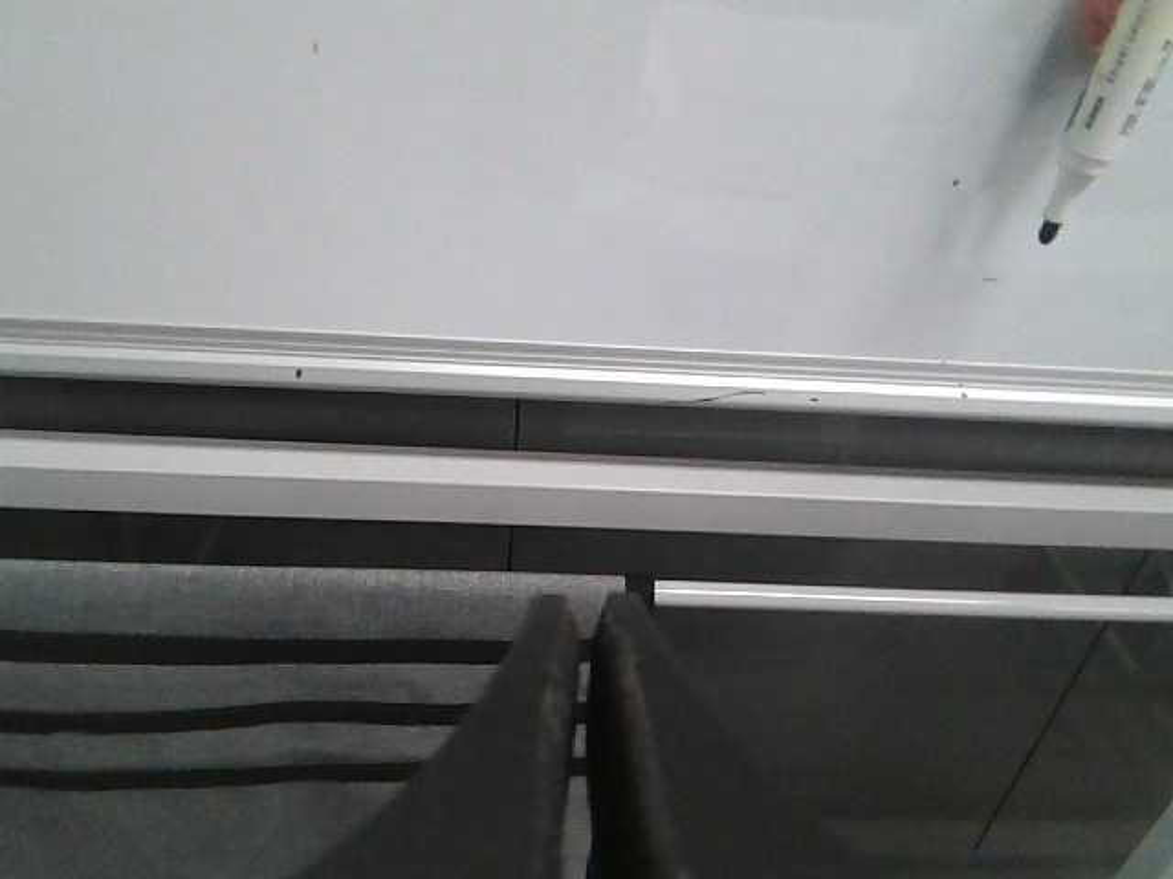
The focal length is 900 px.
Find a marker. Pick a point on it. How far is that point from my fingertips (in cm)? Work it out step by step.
Where the fingertips would meet: pixel (584, 659), depth ≈ 11.6 cm
Marker: pixel (1139, 50), depth ≈ 21.9 cm
Forward = object depth − fingertip depth = 21.9 − 11.6 = 10.3 cm
Right of the fingertips ≈ 13.3 cm
Down from the fingertips ≈ -11.8 cm
Straight-line distance = √(forward² + right² + down²) = √(10.3² + 13.3² + (-11.8)²) = 20.5 cm
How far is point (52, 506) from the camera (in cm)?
31.1
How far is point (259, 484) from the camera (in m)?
0.310
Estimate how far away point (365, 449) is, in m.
0.317
